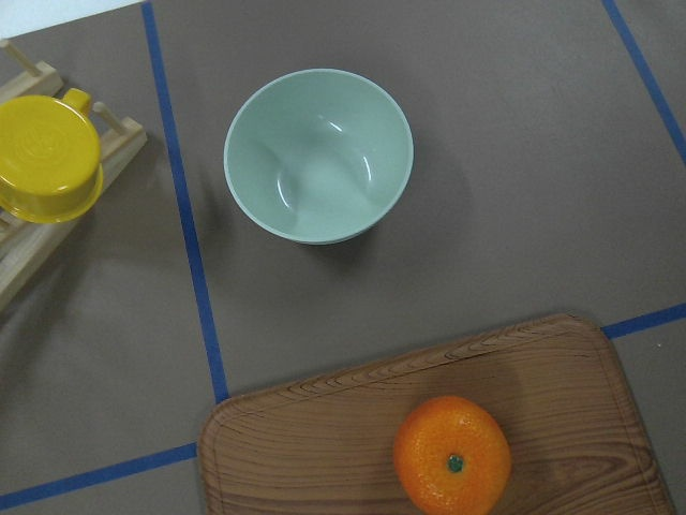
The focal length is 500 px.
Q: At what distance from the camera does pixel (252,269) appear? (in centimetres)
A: 39.4 centimeters
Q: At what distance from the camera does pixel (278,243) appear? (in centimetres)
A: 39.9 centimeters
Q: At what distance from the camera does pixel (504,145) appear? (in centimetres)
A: 40.8 centimeters
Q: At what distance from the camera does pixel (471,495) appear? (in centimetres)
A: 28.5 centimeters
